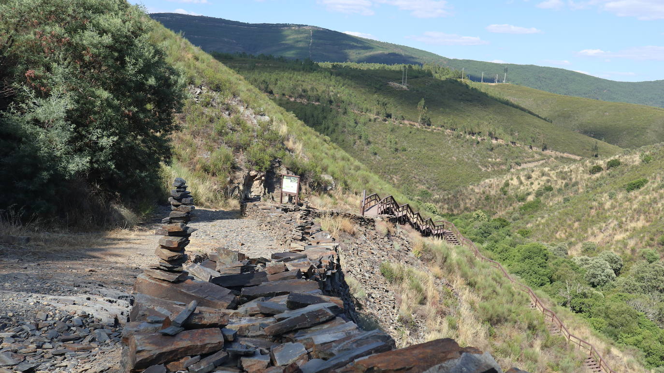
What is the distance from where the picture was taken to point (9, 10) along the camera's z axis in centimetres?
1116

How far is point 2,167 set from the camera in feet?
29.8

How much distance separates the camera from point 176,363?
10.9ft

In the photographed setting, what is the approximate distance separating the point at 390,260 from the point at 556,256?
23.2 m

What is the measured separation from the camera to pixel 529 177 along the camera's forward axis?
57594 mm

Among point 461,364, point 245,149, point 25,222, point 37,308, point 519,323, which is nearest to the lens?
point 461,364

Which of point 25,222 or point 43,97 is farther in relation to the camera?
point 43,97

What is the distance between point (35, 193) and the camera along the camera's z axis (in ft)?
31.0

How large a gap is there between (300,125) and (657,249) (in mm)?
30725

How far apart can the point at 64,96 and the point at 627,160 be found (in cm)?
6101

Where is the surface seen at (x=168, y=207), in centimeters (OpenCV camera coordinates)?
(-566, 72, 1465)

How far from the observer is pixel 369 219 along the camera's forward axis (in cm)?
1688

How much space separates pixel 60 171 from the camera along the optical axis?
983cm

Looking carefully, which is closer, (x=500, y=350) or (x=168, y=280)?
(x=168, y=280)

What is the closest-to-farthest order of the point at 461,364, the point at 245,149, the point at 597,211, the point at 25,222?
1. the point at 461,364
2. the point at 25,222
3. the point at 245,149
4. the point at 597,211

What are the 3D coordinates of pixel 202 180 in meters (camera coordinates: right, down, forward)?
(-5.25, -0.24, 17.19)

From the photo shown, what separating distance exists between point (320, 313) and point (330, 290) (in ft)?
11.9

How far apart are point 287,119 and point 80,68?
15.2 meters

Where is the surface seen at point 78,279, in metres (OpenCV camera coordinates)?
(-3.64, 1.34, 6.06)

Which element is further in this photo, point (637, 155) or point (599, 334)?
point (637, 155)

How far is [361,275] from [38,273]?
7.80 meters

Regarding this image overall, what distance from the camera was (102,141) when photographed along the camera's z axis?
11.1m

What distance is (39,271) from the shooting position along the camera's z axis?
6.23 meters
